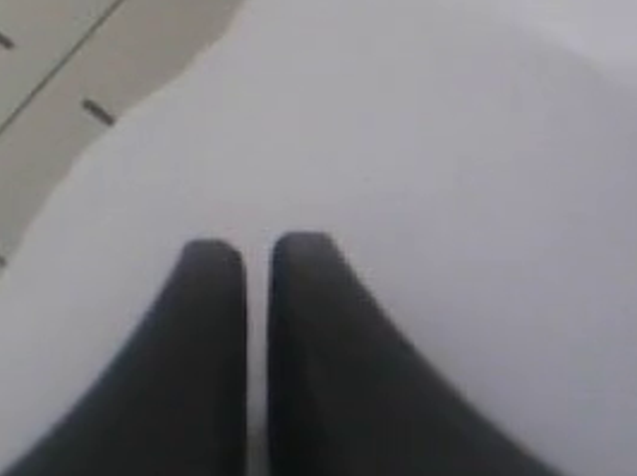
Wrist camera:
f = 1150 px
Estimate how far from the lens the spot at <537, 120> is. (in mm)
About 135 mm.
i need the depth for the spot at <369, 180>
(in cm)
About 13.9 cm.
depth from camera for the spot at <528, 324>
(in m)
I'd estimate 0.127 m.
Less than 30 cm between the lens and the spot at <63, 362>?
yes
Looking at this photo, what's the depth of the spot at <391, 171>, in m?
0.138 m from the camera.
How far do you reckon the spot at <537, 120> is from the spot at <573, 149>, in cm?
Approximately 0.6 cm.
